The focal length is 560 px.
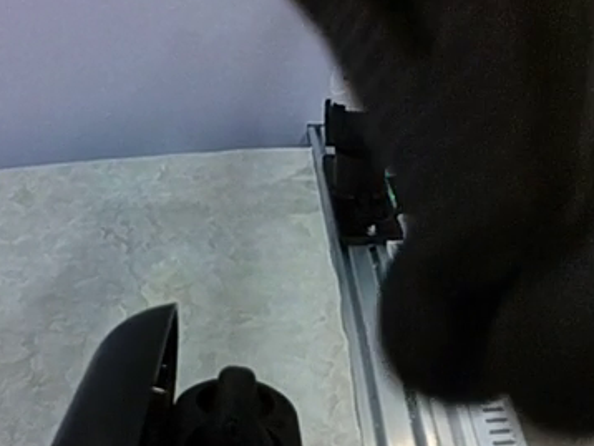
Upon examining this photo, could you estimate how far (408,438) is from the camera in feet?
1.293

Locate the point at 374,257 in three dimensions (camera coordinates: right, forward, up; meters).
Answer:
(0.080, 0.582, -0.035)

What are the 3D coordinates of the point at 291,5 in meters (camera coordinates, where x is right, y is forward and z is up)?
(-0.003, 0.745, 0.300)

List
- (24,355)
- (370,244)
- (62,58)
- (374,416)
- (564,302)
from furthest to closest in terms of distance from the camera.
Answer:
(62,58) → (370,244) → (24,355) → (374,416) → (564,302)

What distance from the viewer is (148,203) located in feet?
2.228

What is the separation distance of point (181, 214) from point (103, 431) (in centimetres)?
60.2

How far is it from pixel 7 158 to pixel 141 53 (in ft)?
0.957

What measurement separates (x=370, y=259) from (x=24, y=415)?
0.367m

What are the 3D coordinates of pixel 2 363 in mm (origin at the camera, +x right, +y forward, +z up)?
(-265, 451, -126)

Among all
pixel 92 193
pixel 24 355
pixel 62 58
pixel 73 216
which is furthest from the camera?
pixel 62 58

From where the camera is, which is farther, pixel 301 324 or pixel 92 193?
pixel 92 193

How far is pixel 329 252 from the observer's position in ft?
1.933

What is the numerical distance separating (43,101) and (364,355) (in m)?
0.622

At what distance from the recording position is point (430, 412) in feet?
1.363

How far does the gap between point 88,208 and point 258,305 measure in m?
0.287

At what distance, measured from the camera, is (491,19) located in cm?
3.3

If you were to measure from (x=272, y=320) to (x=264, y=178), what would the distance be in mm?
269

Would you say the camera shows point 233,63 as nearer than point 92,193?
No

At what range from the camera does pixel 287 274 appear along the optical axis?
1.835ft

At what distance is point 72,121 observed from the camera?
81.1 cm

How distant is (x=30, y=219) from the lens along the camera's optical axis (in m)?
0.655

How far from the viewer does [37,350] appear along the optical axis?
46.6 cm

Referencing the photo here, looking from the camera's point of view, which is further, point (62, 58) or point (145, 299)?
point (62, 58)
